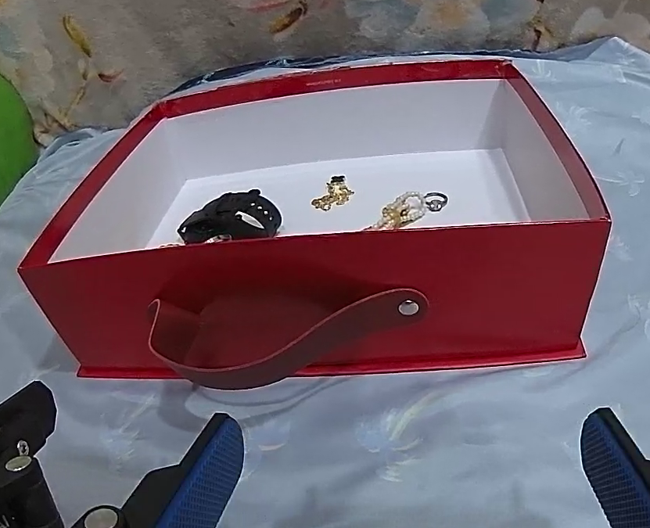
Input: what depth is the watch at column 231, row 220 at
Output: approx. 0.366 m
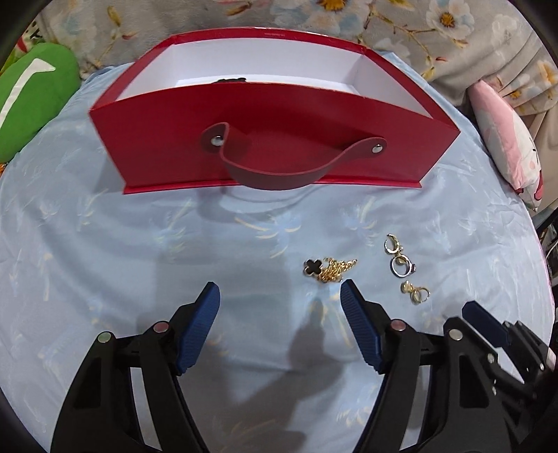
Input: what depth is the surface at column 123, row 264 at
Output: approx. 0.133 m
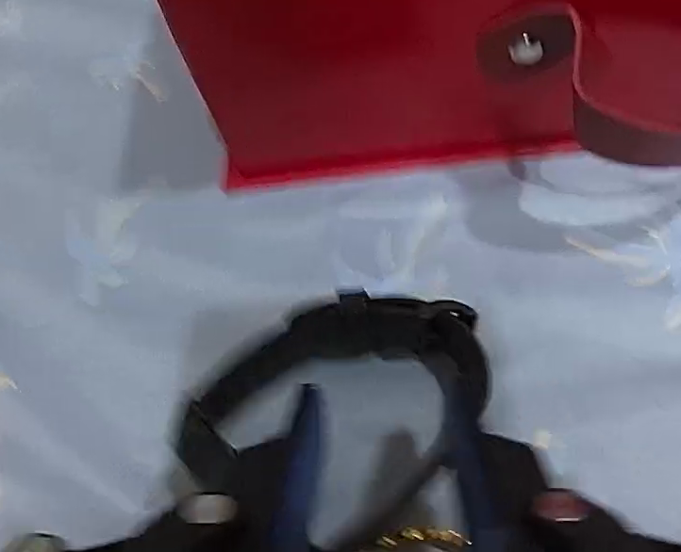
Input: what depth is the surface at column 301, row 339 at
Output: approx. 0.164 m
